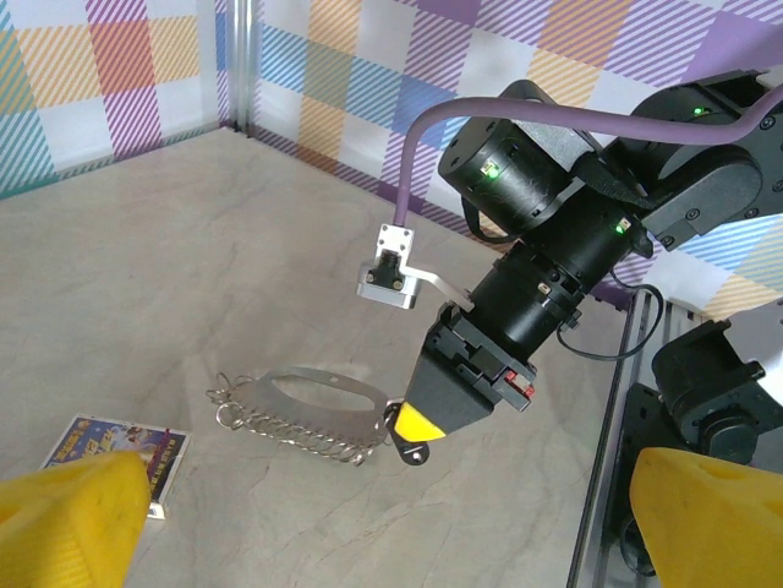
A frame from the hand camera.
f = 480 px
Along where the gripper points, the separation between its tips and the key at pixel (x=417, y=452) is 19 centimetres.
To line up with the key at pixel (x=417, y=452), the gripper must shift right.
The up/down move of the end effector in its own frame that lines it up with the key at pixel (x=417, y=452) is 18 centimetres down.
